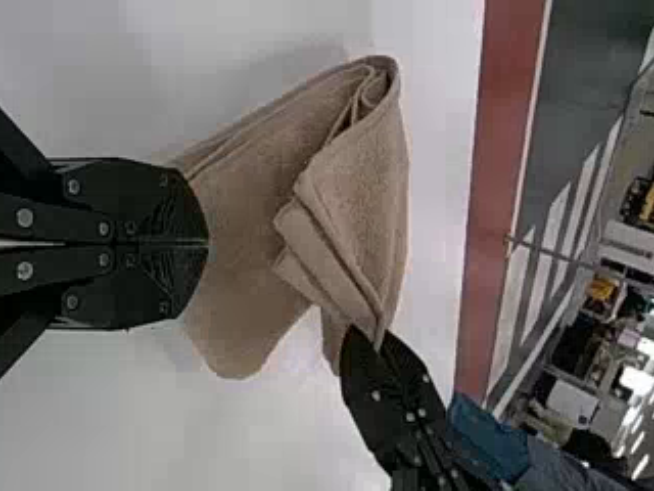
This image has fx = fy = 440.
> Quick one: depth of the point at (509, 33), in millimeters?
About 2324 millimeters.
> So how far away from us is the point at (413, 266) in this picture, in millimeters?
About 552 millimeters from the camera.
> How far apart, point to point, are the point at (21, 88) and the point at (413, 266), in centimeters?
roughly 43.8 centimeters
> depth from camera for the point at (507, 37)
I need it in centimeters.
I'd estimate 233.0 centimeters.
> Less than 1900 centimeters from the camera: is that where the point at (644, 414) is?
yes
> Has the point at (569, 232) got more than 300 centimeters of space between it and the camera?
yes
